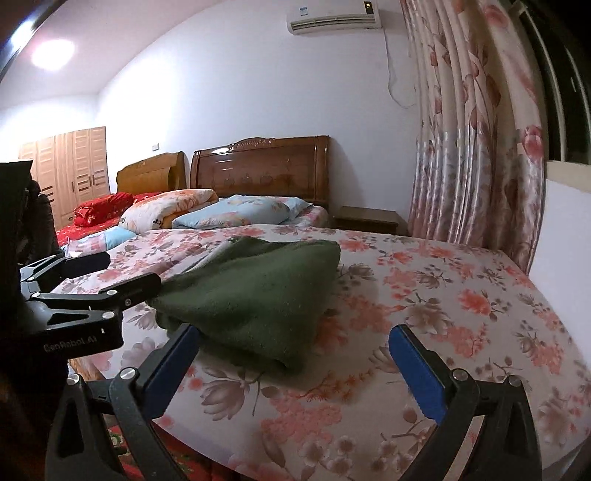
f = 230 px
[request] Please tell me whether pixel column 228, row 230 or pixel column 416, row 308 is farther from the camera. Tell me briefly.
[reply] Farther: pixel column 228, row 230
[request] depth from camera for pixel column 469, row 249
Tell me briefly.
[reply] Maybe 19.5 inches.
[request] Identify the one closer to the camera: pixel column 139, row 145 or pixel column 216, row 385. Tell me briefly.
[reply] Pixel column 216, row 385 is the nearer one.
[request] depth from camera for pixel column 409, row 153
Tell me briefly.
[reply] Looks like 59.7 inches.
[request] How far is it from pixel column 139, row 145 over to pixel column 416, row 308? Tell me briefly.
[reply] Roughly 151.3 inches in a straight line.
[request] Pixel column 252, row 131 is how far from the camera? Tell me briefly.
[reply] Estimated at 76.5 inches.
